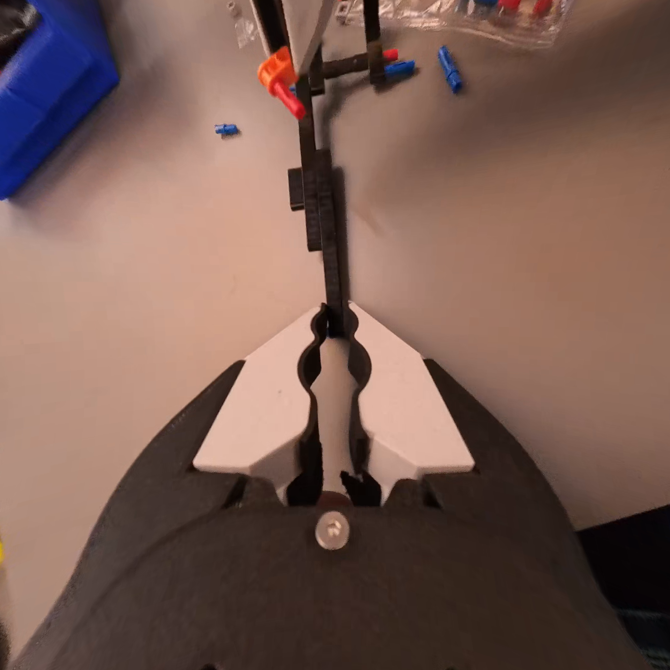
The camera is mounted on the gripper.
Input: Which object lies further away from the lens, the point at (453, 248) or the blue pin @ (225, 129)?
(A) the blue pin @ (225, 129)
(B) the point at (453, 248)
Output: A
Input: Distance of the blue bin @ (43, 108) from camera < 40 cm?
(A) Yes
(B) No
Output: A
Input: Okay, how far behind the point at (537, 417) does the grey table @ (144, 290) sit?
(A) 5.0 cm
(B) 9.1 cm
Output: B
